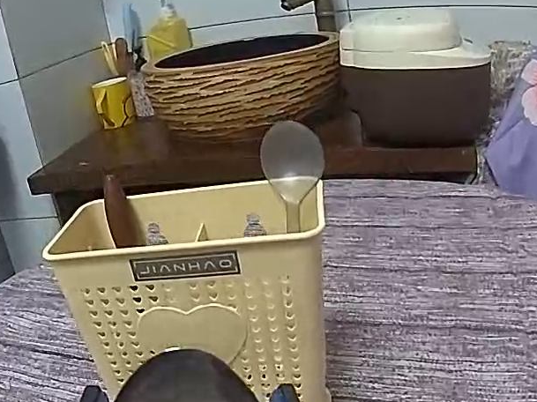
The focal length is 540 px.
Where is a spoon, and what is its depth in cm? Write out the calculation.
Position in the image: (293, 156)
Opposite edges: (270, 184), (324, 163)
Apparent size = sqrt((324 - 270)^2 + (184 - 163)^2) = 58 px
Actual size ≈ 3.1 cm
Depth = focal length * actual size / apparent size = 540 * 3.1 / 58 = 28.9 cm
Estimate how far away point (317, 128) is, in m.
0.87
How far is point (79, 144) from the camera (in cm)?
113.0
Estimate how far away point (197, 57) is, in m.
1.09
